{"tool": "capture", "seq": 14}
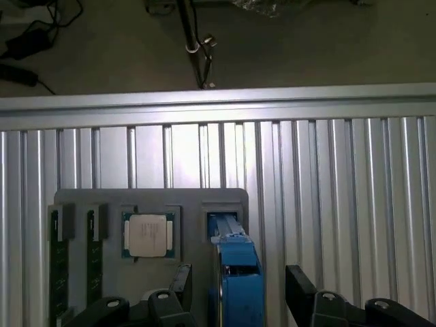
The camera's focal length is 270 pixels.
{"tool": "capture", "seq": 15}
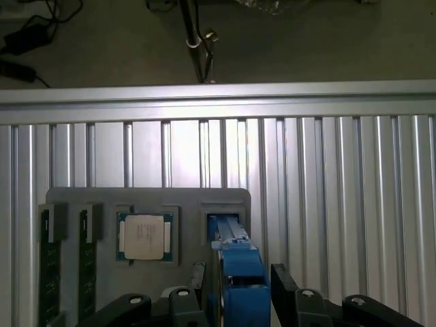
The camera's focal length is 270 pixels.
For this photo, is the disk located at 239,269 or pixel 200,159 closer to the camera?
The disk located at 239,269 is nearer.
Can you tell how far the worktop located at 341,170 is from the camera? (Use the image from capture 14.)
Somewhere near 29.1 centimeters.
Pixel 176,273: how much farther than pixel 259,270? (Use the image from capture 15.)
15.5 centimeters.
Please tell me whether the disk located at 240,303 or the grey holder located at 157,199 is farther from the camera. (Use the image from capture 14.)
The grey holder, by depth.
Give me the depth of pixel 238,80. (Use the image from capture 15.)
I'd say 108.3 centimeters.
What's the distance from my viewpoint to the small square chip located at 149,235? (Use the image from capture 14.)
Close to 26.4 centimeters.
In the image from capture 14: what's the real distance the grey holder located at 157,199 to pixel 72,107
It comes to 13.9 centimeters.
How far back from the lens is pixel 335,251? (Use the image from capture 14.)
The depth is 28.8 centimeters.
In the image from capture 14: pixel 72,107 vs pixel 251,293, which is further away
That would be pixel 72,107.
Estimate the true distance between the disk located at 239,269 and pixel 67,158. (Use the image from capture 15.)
roughly 24.2 centimeters
